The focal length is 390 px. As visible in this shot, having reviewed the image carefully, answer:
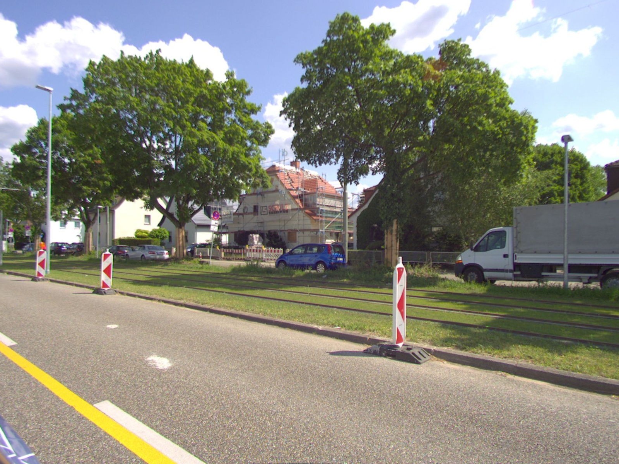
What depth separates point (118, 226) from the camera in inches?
2365

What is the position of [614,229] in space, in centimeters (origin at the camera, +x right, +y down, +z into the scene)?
(909, -9, 1172)

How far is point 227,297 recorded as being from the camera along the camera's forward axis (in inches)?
429

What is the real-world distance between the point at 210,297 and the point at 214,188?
66.6 ft

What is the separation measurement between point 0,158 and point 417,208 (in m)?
50.3

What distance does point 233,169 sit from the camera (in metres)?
28.4

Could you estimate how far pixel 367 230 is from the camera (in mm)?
33014

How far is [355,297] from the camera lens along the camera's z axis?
36.1 feet

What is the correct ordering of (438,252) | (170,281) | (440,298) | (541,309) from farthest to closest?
(438,252)
(170,281)
(440,298)
(541,309)

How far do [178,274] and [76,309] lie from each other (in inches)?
445

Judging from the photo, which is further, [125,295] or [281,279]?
[281,279]

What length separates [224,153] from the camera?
77.4 ft

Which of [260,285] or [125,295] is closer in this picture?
[125,295]

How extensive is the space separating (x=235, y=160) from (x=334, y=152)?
33.4ft

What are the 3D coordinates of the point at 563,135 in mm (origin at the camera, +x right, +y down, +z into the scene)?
(7590, -2801, 11692)

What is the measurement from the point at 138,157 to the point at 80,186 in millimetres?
15470

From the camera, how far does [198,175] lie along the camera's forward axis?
2523 centimetres

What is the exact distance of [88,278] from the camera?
640 inches

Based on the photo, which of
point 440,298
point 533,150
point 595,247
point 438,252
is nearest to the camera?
point 440,298

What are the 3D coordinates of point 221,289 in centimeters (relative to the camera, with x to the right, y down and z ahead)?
(-301, 189, 1312)

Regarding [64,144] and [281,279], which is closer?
[281,279]

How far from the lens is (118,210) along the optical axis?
6012cm

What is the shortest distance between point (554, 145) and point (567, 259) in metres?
34.9
